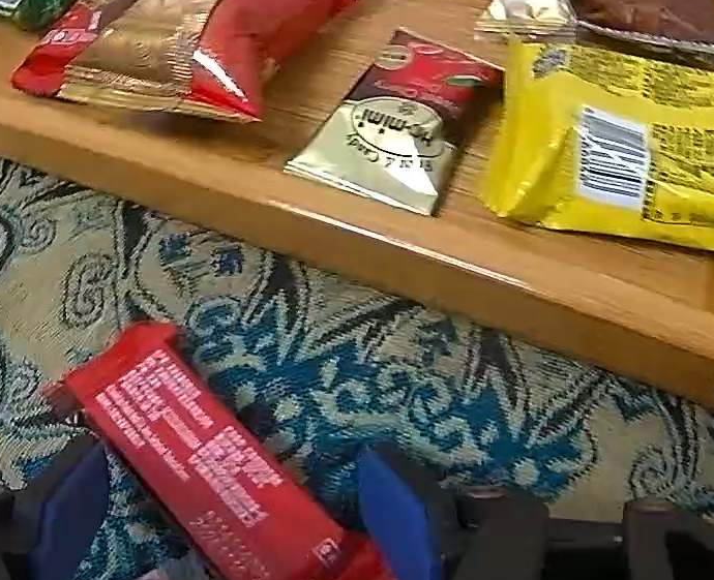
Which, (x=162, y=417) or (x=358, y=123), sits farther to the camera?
(x=358, y=123)

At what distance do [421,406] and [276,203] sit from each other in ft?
0.196

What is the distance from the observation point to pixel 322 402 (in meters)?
0.184

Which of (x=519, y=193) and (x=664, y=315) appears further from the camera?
(x=519, y=193)

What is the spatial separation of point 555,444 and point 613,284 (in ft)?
0.127

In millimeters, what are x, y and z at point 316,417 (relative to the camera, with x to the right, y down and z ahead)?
(-9, 30, 182)

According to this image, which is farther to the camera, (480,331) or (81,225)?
(81,225)

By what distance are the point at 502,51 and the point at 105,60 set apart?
0.123m

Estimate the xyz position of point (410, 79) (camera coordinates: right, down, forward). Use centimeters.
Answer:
(1.6, -5.9, 21.2)

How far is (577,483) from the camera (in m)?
0.167

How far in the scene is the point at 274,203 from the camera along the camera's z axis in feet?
0.610

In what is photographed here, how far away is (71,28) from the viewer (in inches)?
9.52

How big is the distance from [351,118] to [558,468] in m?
0.108

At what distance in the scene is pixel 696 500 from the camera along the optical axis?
0.162 meters

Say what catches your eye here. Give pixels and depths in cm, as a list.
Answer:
- wooden tray [585, 298]: 16.3 cm
- red bar [222, 479]: 15.2 cm
- gold sachet [398, 127]: 20.4 cm
- red-and-gold nut pack [212, 44]: 19.9 cm
- yellow pack [647, 148]: 17.9 cm

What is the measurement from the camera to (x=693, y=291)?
18.2cm

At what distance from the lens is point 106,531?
0.561ft

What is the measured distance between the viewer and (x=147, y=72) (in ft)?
0.669
